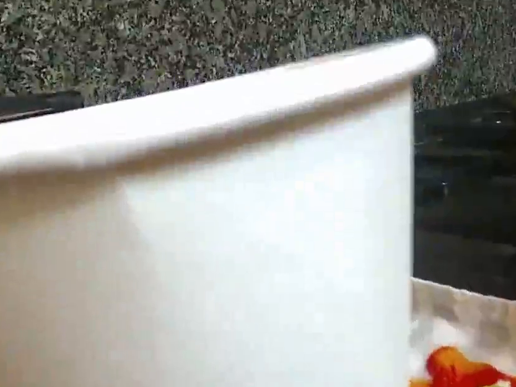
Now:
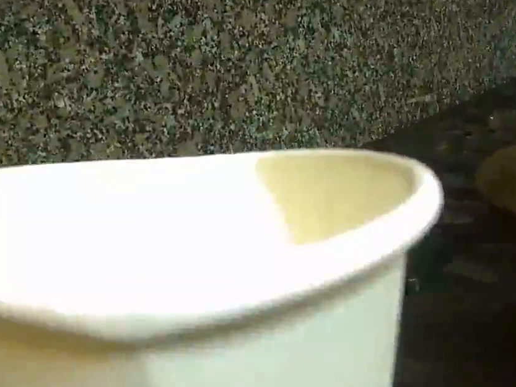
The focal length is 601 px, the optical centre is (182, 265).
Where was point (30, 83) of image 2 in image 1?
[94, 2]
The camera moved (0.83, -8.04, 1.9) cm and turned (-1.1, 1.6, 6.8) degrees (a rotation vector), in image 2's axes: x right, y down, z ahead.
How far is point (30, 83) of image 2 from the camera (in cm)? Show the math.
Same point in image 1: (94, 2)
Lens distortion: too large to triangulate
Depth by eye ≈ 49.8 cm
